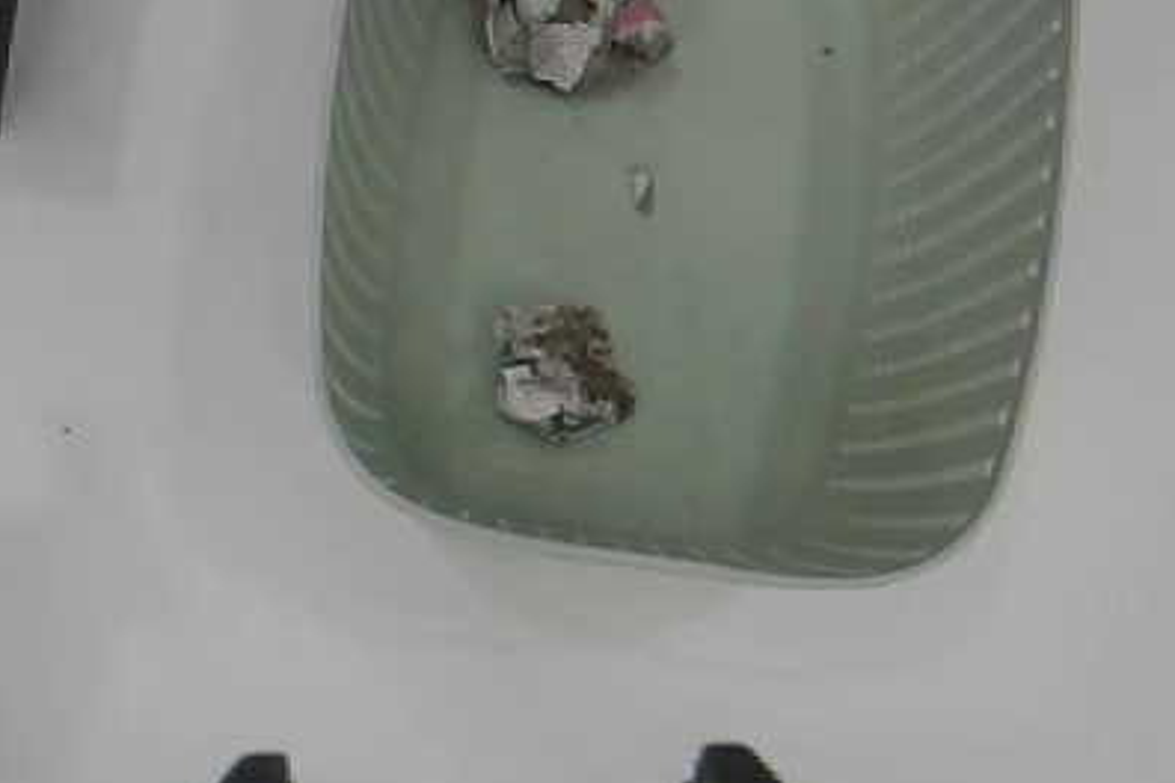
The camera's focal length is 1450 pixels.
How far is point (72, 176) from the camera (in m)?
0.39
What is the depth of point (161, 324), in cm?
38.8
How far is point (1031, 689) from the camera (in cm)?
39.4
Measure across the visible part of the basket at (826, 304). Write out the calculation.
Actual size ≈ 15.9 cm
Edges: (324, 186), (1057, 209)
Size in the image = sqrt((1057 - 324)^2 + (209 - 186)^2) = 733 px
